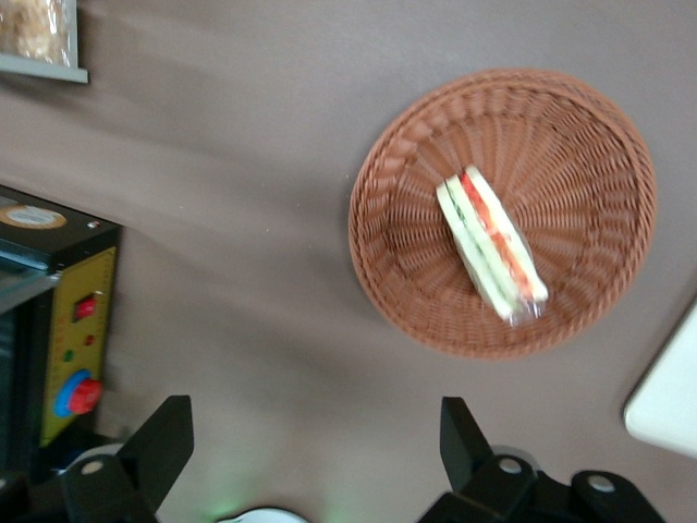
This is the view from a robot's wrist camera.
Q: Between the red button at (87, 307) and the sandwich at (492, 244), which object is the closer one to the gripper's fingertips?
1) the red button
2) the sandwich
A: 2
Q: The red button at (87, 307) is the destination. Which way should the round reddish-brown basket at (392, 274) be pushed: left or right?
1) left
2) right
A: 1
